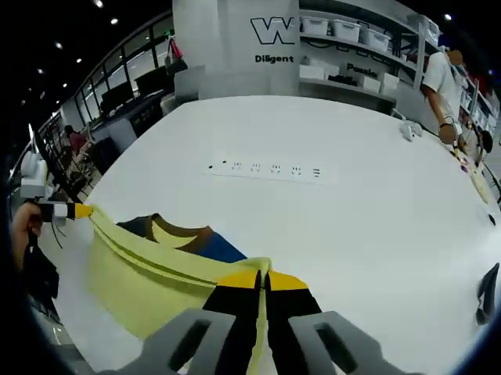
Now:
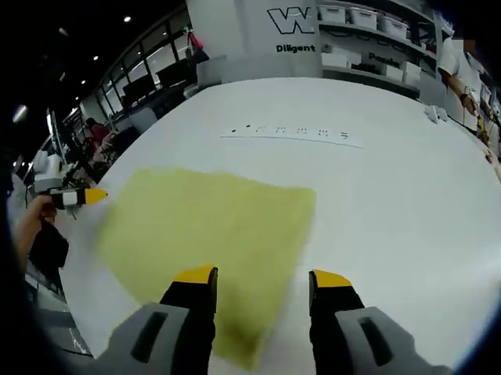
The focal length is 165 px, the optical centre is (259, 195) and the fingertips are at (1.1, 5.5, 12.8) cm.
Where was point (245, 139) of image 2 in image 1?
[221, 178]
